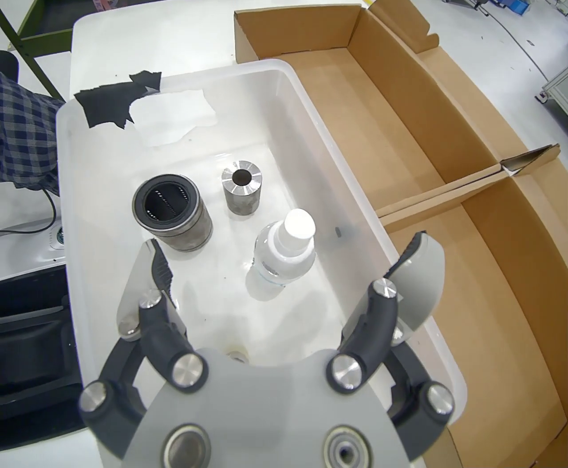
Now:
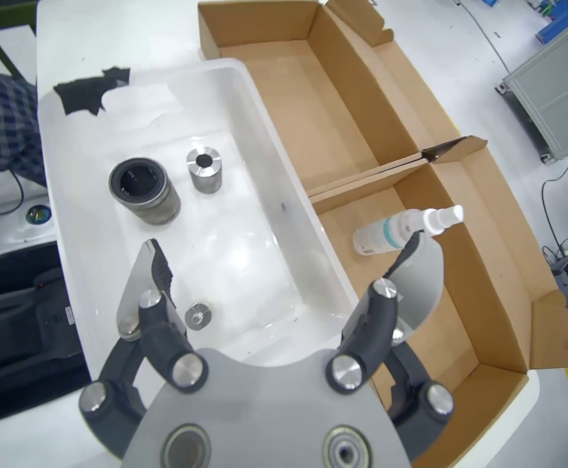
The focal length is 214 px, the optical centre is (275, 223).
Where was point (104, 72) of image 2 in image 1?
[132, 76]
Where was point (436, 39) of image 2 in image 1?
[468, 50]
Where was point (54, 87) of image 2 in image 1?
[75, 95]
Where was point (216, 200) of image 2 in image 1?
[253, 223]
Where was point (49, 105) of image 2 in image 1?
[71, 116]
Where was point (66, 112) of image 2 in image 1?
[90, 125]
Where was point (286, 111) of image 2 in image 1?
[329, 122]
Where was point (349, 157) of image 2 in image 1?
[405, 171]
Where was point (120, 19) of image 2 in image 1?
[155, 36]
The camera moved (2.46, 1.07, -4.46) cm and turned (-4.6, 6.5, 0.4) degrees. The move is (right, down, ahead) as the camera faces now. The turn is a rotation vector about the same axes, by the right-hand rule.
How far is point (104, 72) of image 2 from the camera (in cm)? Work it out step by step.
Match in image 1: (132, 76)
Lens distortion: too large to triangulate
Depth ≈ 18.1 cm
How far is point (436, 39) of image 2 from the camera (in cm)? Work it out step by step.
Match in image 1: (468, 50)
Lens distortion: too large to triangulate
Depth ≈ 176.0 cm
